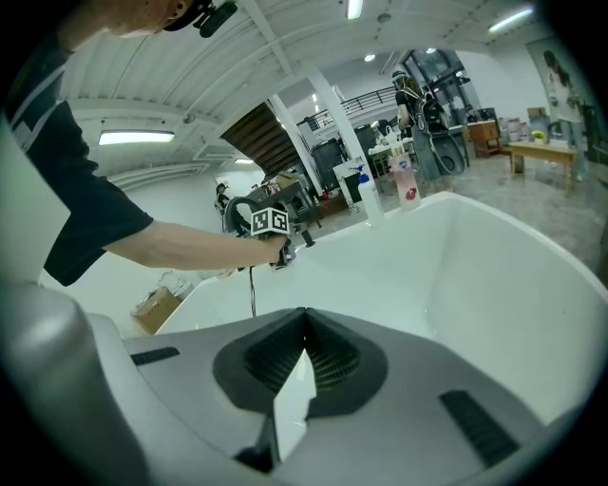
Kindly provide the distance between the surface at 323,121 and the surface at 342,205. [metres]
6.71 meters
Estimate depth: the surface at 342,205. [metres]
2.59 meters
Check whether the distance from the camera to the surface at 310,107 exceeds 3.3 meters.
yes
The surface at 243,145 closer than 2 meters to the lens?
no
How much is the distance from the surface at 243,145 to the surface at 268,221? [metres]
3.90 meters
